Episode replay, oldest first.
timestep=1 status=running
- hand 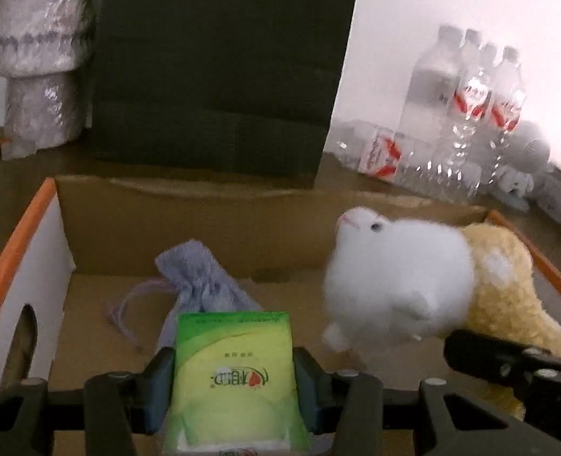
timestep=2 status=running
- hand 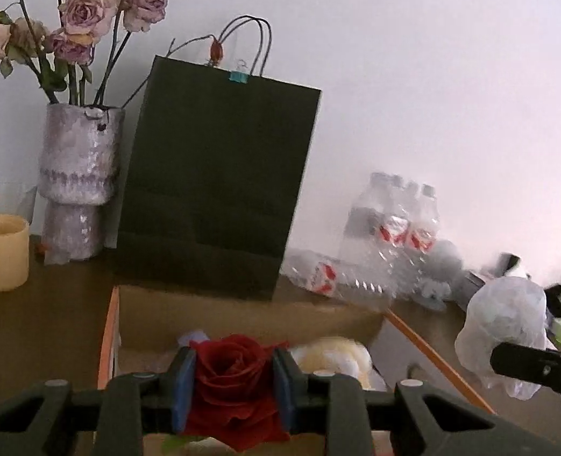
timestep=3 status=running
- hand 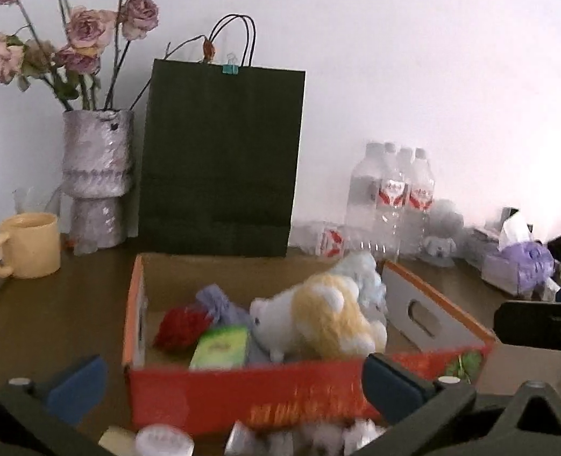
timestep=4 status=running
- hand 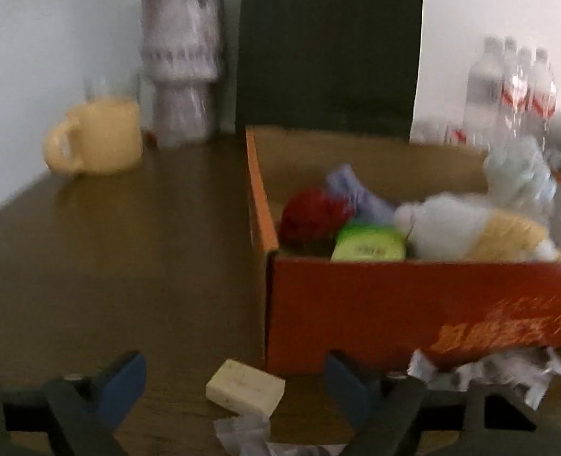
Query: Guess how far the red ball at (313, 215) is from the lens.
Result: Looks like 296 millimeters.
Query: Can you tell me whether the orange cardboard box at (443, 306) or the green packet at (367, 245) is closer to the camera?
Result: The orange cardboard box is in front.
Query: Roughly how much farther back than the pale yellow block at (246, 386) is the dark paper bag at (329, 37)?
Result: 338 millimeters farther.
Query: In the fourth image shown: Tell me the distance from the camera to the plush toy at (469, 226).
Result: That's 225 millimeters.
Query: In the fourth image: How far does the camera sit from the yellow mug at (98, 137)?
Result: Depth: 434 millimeters.
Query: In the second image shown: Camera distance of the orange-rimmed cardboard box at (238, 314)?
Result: I'd say 427 millimeters.
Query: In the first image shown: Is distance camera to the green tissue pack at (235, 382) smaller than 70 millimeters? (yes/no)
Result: No
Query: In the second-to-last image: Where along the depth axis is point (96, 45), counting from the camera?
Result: It's roughly 492 millimeters from the lens.
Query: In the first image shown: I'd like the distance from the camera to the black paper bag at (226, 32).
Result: It's about 368 millimeters away.
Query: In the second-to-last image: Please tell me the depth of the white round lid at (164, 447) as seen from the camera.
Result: It's about 233 millimeters away.
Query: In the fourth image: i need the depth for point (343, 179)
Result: Close to 346 millimeters.
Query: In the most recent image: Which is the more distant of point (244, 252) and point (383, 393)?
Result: The more distant is point (244, 252).
